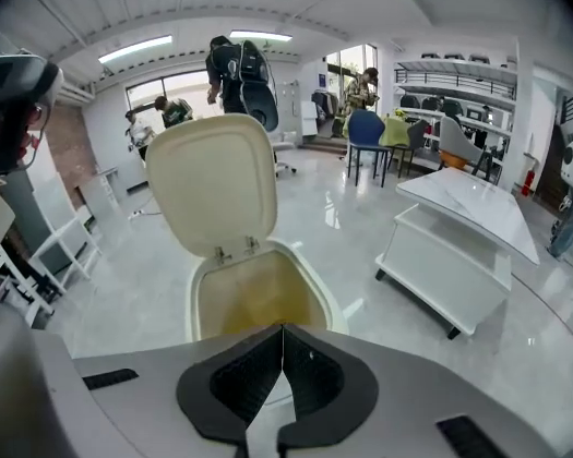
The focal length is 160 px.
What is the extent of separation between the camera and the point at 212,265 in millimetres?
310

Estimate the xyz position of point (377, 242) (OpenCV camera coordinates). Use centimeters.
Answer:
(55.6, 7.6, 93.9)

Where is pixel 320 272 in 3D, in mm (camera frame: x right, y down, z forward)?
(169, 212, 788)

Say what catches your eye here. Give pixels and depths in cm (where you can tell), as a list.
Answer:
- low white table (450, 252)
- lid (215, 180): 24.6 cm
- bin (254, 296)

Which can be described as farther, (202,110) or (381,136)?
(202,110)

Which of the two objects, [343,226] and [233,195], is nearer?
[233,195]

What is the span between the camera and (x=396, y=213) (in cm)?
122.2

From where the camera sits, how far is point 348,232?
104.0cm

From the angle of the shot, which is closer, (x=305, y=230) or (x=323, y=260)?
(x=323, y=260)

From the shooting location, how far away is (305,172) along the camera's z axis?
7.580 feet

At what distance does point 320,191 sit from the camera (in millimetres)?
1673

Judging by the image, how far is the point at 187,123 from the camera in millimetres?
187

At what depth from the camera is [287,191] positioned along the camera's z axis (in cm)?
173.1

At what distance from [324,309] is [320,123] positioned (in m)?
5.975

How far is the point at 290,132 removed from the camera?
2.254 metres

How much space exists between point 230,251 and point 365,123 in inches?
85.18

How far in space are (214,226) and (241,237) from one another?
2.32 inches

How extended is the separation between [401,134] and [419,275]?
7.492ft
